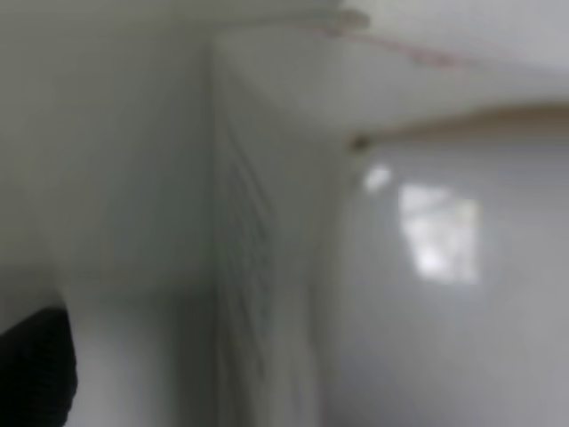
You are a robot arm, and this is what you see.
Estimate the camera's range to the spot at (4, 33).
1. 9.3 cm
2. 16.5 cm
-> 1.
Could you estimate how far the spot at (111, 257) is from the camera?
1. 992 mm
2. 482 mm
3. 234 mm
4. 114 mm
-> 4.
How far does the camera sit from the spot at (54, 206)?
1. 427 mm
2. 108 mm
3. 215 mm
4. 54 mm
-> 2.
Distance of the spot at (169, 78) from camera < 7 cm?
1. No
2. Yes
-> 1.
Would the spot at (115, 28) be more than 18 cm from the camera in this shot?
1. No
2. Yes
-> 1.
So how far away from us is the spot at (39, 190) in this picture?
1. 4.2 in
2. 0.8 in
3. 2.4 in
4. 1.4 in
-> 1.
